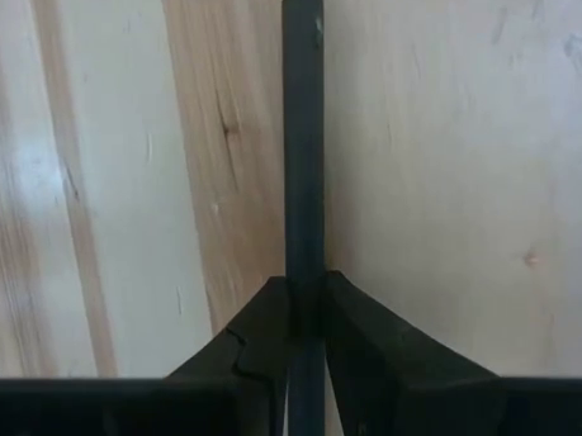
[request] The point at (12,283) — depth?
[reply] Depth: 119 millimeters.
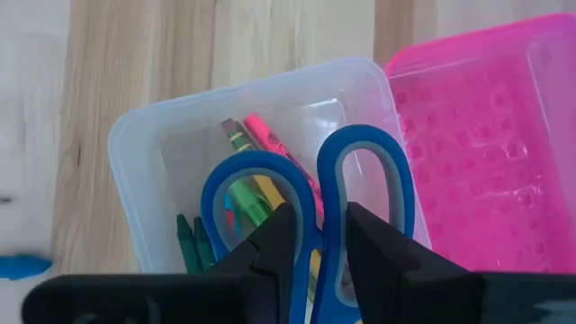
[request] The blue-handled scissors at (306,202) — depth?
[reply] Depth: 98 millimeters.
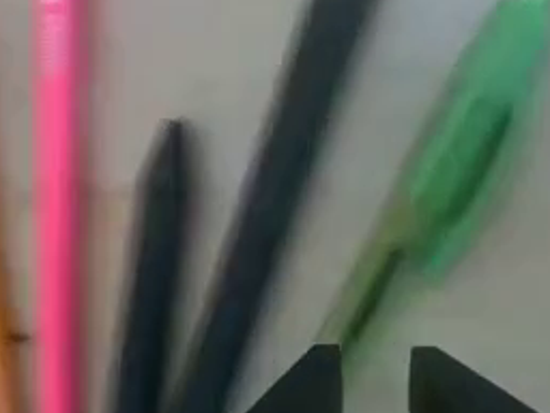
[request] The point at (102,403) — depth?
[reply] Depth: 146 millimeters.
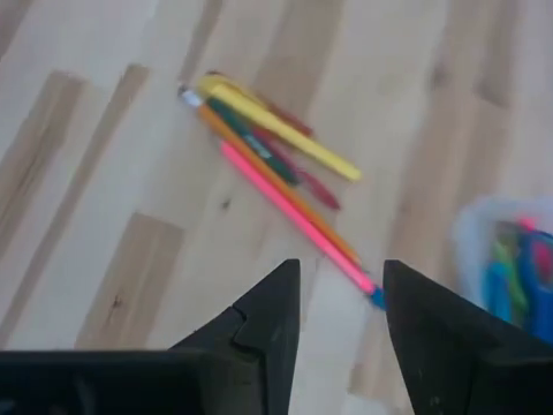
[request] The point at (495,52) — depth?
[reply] Depth: 326 millimeters.
